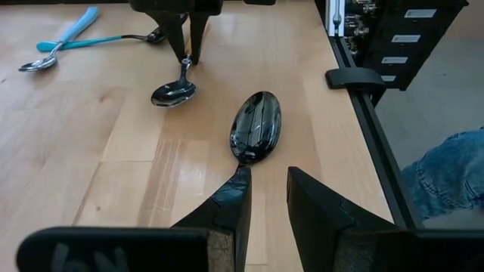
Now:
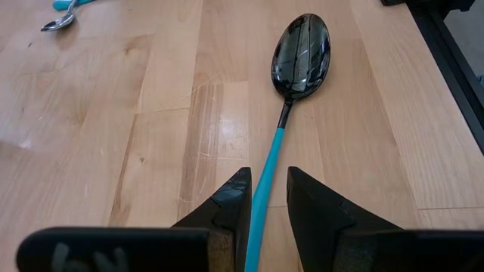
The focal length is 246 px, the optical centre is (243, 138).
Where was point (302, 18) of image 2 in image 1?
[260, 96]
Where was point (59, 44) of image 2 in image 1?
[34, 84]
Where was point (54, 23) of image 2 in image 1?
[33, 63]
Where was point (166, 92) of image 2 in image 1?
[133, 144]
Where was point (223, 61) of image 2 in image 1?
[190, 120]
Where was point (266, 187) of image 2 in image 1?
hidden
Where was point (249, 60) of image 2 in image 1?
[213, 123]
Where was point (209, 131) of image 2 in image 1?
[168, 185]
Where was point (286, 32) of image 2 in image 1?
[245, 106]
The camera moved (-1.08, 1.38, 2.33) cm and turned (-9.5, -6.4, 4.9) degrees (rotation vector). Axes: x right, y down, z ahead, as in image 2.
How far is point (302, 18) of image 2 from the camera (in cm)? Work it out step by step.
Same point in image 1: (260, 96)
Lens distortion: small
Without the rotation = (260, 96) rotated by (9.5, 6.4, -4.9) degrees = (284, 49)
Shift in y = 49 - 18 = 31 px
Pixels from centre = 49 - 138 = -89 px
Depth = (focal length * move down - pixels from centre * move ahead) / shift = (246 * 1.38 - (-89) * 2.33) / 31 = (339.48 - (-207.37)) / 31 = 546.85 / 31 = 17.6 cm
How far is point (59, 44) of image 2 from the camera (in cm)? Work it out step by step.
Same point in image 1: (34, 84)
Lens distortion: small
Without the rotation = (34, 84) rotated by (9.5, 6.4, -4.9) degrees = (65, 63)
Shift in y = 63 - 44 = 19 px
Pixels from centre = 63 - 138 = -75 px
Depth = (focal length * move down - pixels from centre * move ahead) / shift = (246 * 1.38 - (-75) * 2.33) / 19 = (339.48 - (-174.75)) / 19 = 514.23 / 19 = 27.1 cm
